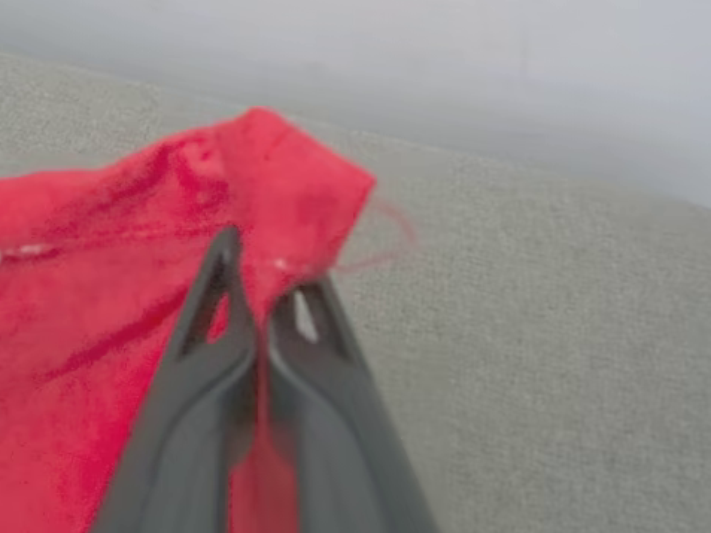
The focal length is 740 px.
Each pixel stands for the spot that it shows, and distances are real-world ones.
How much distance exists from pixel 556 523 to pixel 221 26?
393mm

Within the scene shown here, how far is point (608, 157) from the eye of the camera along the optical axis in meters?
0.600

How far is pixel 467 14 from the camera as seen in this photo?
496 millimetres

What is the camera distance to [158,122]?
391 mm

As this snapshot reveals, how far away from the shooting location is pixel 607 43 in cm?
50.6

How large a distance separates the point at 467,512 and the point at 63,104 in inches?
11.83

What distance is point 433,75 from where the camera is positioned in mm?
546

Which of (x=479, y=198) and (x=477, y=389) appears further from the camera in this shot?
(x=479, y=198)

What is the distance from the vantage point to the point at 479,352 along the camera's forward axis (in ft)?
1.186

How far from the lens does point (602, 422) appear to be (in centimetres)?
35.8

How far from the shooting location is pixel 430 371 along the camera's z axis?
350 millimetres

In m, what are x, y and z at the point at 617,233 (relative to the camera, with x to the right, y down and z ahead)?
(0.144, -0.020, 0.425)

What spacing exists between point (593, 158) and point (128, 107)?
0.373 metres

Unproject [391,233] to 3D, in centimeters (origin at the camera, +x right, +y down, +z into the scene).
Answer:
(1.8, -1.8, 38.7)

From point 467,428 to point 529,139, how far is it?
31.8cm

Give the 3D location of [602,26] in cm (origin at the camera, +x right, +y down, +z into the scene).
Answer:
(16.2, -16.0, 49.3)

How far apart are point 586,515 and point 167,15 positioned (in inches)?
16.54

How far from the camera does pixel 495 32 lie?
1.664ft

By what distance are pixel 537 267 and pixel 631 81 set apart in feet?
0.698
